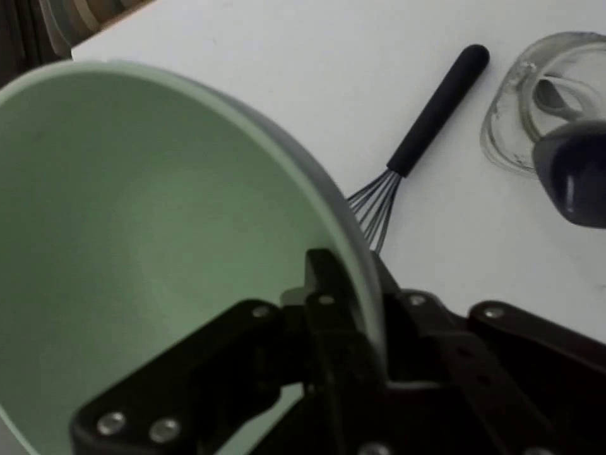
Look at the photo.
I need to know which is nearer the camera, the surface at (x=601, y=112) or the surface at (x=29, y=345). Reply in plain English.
The surface at (x=29, y=345), it seems.

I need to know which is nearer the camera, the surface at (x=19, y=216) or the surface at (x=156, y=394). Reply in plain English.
The surface at (x=156, y=394), it seems.

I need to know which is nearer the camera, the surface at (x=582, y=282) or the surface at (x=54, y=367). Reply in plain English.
The surface at (x=54, y=367), it seems.

